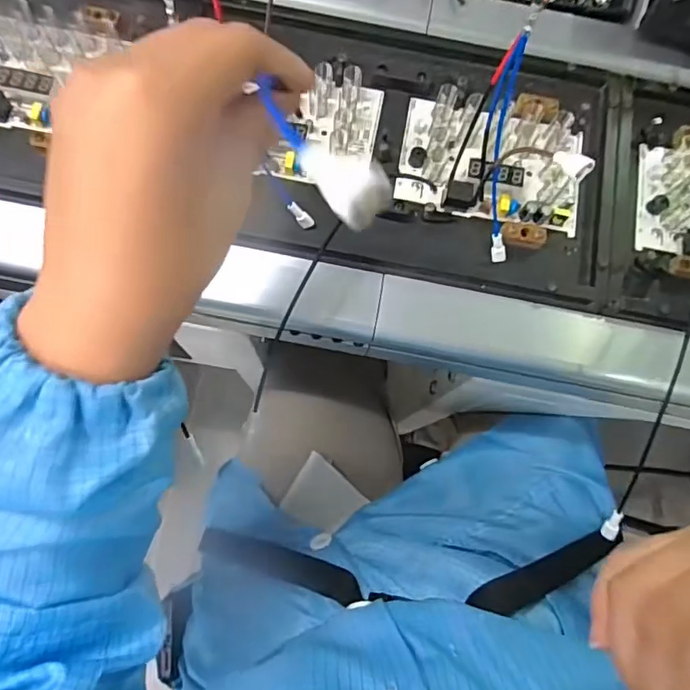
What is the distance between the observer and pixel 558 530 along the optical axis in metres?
0.500

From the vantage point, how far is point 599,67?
1.369 feet

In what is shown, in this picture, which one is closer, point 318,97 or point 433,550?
point 318,97

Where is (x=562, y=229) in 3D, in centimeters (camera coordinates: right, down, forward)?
(16.2, -8.6, 39.1)

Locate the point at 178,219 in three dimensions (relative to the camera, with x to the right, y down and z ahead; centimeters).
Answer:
(-5.6, -4.2, 17.7)

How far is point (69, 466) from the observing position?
0.176 meters

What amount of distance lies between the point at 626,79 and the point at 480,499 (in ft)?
1.245

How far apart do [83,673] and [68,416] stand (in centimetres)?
13.1

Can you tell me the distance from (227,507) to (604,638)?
1.350 feet

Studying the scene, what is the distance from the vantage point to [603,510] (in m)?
0.539

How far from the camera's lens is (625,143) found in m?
0.396

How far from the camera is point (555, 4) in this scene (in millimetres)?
451

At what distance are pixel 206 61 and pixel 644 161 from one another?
372 millimetres

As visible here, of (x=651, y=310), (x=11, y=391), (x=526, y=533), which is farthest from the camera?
(x=526, y=533)

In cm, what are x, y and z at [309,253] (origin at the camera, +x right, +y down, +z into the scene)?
(-2.5, -6.5, 37.5)

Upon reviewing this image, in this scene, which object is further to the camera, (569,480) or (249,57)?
(569,480)

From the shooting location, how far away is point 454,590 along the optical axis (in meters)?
0.401

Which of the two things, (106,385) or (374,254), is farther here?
(374,254)

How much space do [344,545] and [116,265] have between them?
1.141 feet

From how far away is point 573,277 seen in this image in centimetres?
38.1

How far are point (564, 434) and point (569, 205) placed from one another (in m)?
0.281

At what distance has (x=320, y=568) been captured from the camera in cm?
41.6

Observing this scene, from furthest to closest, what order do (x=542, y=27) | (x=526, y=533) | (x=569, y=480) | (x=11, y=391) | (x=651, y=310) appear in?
(x=569, y=480), (x=526, y=533), (x=542, y=27), (x=651, y=310), (x=11, y=391)
